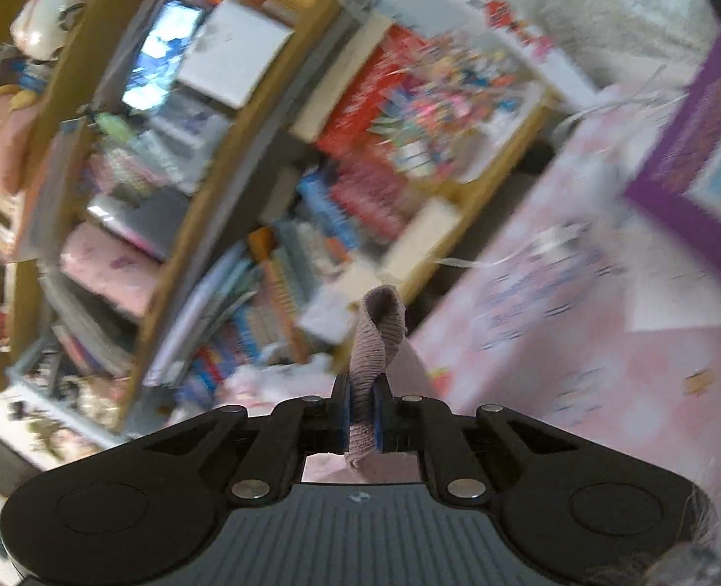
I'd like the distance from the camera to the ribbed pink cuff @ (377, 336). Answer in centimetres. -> Approximately 13.6 cm.
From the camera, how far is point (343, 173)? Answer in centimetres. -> Approximately 46.4 cm.
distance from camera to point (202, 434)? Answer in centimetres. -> Approximately 7.6 cm.
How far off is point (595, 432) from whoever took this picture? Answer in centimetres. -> Approximately 19.0 cm.
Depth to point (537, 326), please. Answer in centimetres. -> Approximately 28.9 cm.
